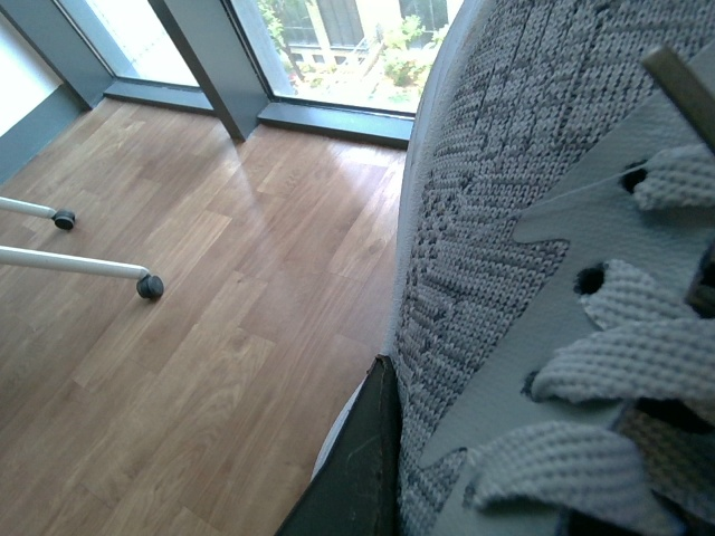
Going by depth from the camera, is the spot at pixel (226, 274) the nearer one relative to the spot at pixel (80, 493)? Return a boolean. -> False
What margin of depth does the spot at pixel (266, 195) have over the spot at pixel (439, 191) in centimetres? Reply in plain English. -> Looks like 103.6 cm.
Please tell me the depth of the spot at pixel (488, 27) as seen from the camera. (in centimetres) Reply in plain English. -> It's 8.9 cm away.
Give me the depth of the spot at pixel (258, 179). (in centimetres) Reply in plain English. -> The spot at pixel (258, 179) sits about 117.4 cm away.
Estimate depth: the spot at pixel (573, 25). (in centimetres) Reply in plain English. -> Maybe 7.2 cm.
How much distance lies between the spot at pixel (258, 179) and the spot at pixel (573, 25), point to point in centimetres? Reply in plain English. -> The distance is about 115.9 cm.
